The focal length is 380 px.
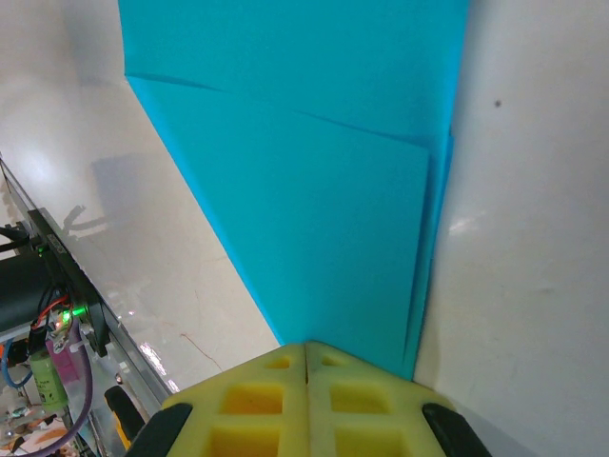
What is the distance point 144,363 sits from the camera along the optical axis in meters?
0.244

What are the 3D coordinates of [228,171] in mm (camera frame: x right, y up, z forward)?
(-18, 14, 93)

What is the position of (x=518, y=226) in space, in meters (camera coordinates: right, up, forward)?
(0.028, 0.000, 0.049)

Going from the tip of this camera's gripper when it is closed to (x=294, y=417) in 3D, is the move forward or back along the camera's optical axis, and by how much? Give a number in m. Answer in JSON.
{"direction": "back", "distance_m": 0.034}

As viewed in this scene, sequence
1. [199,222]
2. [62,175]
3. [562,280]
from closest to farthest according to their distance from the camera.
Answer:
1. [562,280]
2. [199,222]
3. [62,175]

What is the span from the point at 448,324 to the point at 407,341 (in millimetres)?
10

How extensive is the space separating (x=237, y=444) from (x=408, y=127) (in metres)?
0.057

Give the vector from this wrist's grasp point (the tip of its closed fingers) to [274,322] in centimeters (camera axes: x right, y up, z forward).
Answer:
(-0.9, 0.8, 0.7)

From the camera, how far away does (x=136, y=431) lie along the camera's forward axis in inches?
10.52

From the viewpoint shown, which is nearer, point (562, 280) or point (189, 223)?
point (562, 280)

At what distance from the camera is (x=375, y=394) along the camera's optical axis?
0.234 feet

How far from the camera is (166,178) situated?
12.7cm

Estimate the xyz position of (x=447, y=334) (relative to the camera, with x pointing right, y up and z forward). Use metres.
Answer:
(0.024, -0.018, 0.062)

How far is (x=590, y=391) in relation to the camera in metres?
0.048

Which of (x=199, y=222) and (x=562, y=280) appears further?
(x=199, y=222)

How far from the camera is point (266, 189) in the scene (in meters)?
0.084

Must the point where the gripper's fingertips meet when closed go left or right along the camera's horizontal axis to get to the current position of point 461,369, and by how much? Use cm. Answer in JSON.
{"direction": "right", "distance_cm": 2.5}

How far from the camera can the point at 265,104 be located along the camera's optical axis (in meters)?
0.075

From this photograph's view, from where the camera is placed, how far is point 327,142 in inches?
2.63

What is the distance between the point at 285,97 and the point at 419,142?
2.9 centimetres

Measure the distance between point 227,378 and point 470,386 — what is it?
0.044 metres

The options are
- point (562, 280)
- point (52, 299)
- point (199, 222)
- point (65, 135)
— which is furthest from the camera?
point (52, 299)

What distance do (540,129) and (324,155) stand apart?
0.035 m

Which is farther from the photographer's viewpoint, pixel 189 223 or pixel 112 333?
pixel 112 333

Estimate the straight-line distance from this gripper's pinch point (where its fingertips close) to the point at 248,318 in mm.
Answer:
27

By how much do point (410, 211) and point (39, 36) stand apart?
22.2 cm

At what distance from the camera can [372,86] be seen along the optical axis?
0.186 ft
